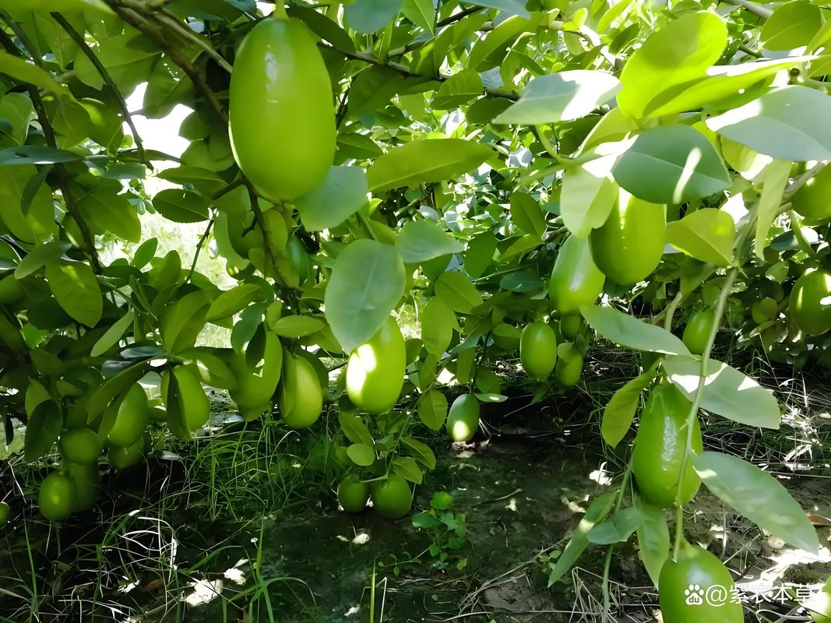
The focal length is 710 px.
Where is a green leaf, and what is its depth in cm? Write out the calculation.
Pixel: (720, 86)
Opposite edges: (648, 111), (813, 57)
Apparent size = sqrt((813 - 648)**2 + (111 - 57)**2) = 174 px
Physical size ~ 8.1 cm
Distance from the camera = focal length * physical size / apparent size = 710 * 8.1 / 174 = 33.1 cm
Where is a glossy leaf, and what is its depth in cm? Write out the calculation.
Pixel: (424, 162)
Opposite edges: (367, 175), (489, 149)
Apparent size = sqrt((489 - 367)**2 + (175 - 149)**2) = 125 px
Physical size ~ 7.5 cm
Distance from the camera = focal length * physical size / apparent size = 710 * 7.5 / 125 = 42.6 cm
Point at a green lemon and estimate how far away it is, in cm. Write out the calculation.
Pixel: (281, 110)
Opposite edges: (276, 16), (287, 198)
Apparent size = sqrt((287 - 276)**2 + (198 - 16)**2) = 182 px
Physical size ~ 8.9 cm
Distance from the camera = focal length * physical size / apparent size = 710 * 8.9 / 182 = 34.7 cm
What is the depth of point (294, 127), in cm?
34.2
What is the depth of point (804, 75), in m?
0.43
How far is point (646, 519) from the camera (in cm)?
50.0
